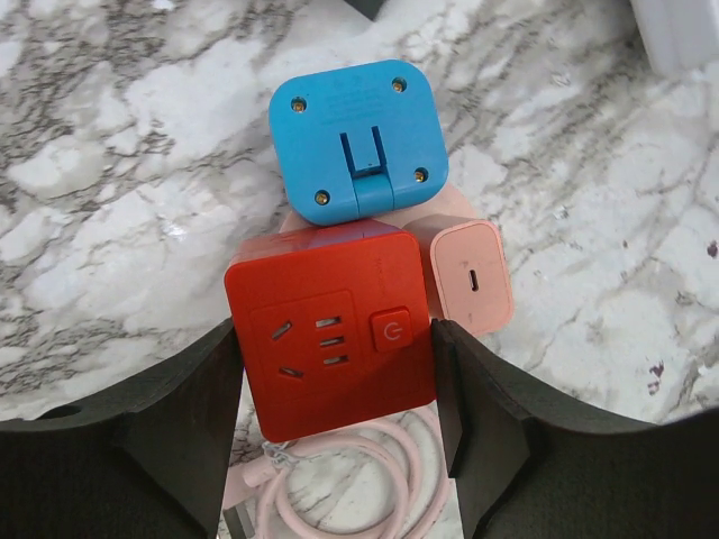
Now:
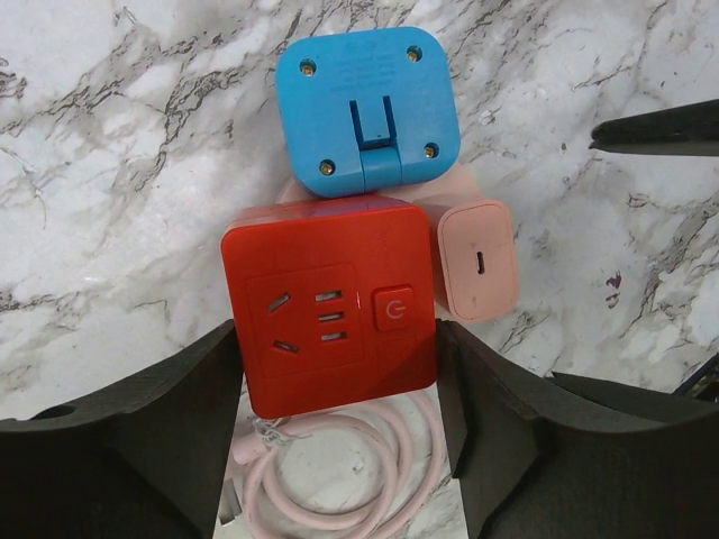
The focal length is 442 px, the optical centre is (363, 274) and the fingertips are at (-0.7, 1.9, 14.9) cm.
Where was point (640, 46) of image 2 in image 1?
[701, 164]
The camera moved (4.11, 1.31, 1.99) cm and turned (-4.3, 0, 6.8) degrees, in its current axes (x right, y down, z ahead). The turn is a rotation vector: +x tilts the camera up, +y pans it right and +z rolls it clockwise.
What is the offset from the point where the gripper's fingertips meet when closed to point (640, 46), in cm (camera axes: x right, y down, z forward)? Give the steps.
Match in image 1: (701, 164)
Lens distortion: small
Without the rotation = (701, 164) rotated by (4.3, 0, -6.8) degrees = (692, 87)
Disparity in x = 692 - 640 = 52 px
Pixels from centre = 692 - 363 = 329 px
Depth = (focal length * move right - pixels from centre * move ahead) / disparity = (442 * 4.11 - 329 * 1.99) / 52 = (1816.62 - 654.71) / 52 = 1161.91 / 52 = 22.3 cm
Right of the camera ~ 14.2 cm
Down from the camera ~ -11.7 cm
Offset = (right, down, depth) - fingertips = (14.2, -11.7, 22.3) - (-0.7, 1.9, 14.9) = (14.9, -13.6, 7.4) cm
If I closed now, would that point be between the fingertips? no
